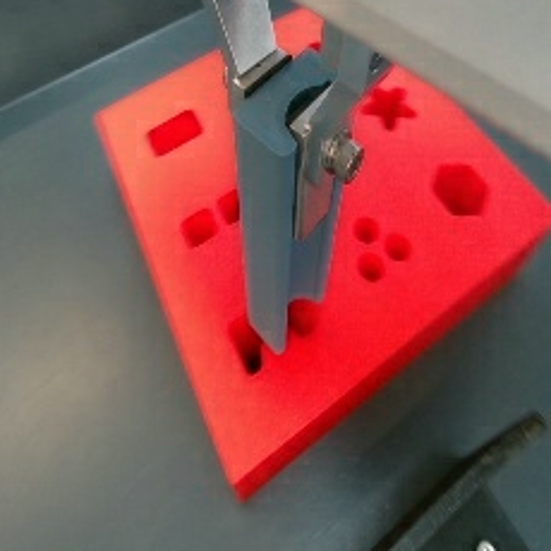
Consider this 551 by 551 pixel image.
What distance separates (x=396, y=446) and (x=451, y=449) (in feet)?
0.107

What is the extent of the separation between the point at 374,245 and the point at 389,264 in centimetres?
1.2

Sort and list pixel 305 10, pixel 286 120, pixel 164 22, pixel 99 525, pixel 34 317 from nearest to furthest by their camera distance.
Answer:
1. pixel 286 120
2. pixel 99 525
3. pixel 34 317
4. pixel 305 10
5. pixel 164 22

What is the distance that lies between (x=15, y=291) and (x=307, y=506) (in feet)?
0.779

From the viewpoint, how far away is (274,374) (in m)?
0.194

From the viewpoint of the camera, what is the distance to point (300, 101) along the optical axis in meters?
0.127

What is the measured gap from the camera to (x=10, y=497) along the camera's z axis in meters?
0.214

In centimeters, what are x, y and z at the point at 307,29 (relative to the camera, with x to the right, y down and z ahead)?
(2.7, -15.4, 31.1)

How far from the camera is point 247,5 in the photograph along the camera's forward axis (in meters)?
0.117

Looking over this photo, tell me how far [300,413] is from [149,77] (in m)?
0.302

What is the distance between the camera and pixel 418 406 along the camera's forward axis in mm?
236

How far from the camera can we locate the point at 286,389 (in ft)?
0.627

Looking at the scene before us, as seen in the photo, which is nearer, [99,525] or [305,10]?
[99,525]

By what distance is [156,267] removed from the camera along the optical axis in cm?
22.0

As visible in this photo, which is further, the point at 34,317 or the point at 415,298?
the point at 34,317

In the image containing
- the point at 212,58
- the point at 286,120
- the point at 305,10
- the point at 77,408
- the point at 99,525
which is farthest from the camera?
the point at 305,10

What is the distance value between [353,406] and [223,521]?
89 mm

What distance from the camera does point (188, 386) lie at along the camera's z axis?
24.1 cm

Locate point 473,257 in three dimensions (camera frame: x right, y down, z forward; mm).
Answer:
(116, -8, 221)

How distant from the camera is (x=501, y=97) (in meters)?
0.063

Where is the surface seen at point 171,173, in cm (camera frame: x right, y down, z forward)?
(-7.0, -5.2, 25.0)

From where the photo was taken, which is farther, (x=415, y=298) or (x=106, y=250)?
(x=106, y=250)

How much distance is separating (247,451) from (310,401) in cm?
3.6
